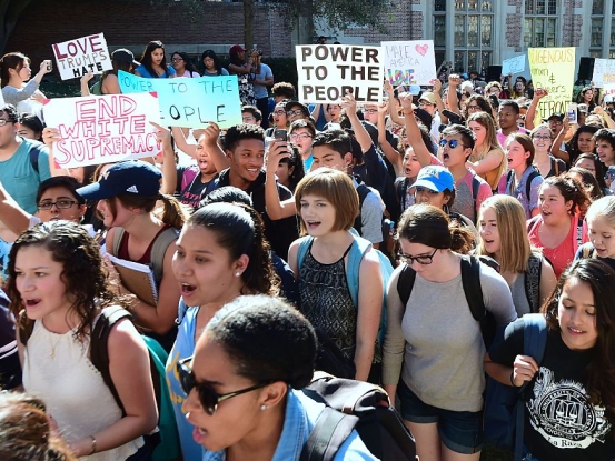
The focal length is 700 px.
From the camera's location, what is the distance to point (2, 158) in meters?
5.00

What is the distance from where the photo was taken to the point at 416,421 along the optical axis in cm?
325

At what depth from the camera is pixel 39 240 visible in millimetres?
2483

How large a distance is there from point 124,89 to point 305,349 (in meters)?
5.34

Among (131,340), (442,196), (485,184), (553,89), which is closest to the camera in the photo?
(131,340)

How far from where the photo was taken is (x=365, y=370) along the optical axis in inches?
123

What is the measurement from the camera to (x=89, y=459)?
7.79 ft

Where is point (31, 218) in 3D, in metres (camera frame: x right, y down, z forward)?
(-1.42, -0.06, 3.62)

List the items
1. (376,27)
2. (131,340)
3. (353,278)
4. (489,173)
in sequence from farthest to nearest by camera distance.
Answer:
(376,27) > (489,173) > (353,278) > (131,340)

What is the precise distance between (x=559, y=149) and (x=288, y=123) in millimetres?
3129

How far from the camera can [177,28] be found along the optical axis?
22.4 metres

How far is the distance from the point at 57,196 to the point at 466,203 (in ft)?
9.04

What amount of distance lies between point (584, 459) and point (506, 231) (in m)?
1.34

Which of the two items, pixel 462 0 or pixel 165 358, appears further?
pixel 462 0

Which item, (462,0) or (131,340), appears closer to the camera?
(131,340)

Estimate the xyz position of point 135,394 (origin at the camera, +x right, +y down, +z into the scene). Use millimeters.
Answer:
(-581, 555, 2366)

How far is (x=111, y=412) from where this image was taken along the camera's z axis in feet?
7.85

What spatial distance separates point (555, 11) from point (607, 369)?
27.9 m

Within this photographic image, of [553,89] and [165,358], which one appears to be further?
[553,89]

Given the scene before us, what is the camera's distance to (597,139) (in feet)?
21.5

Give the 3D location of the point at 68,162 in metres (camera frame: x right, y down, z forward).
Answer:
(-1.73, -0.49, 5.10)

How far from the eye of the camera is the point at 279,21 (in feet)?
76.4

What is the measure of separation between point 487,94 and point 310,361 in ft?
36.3
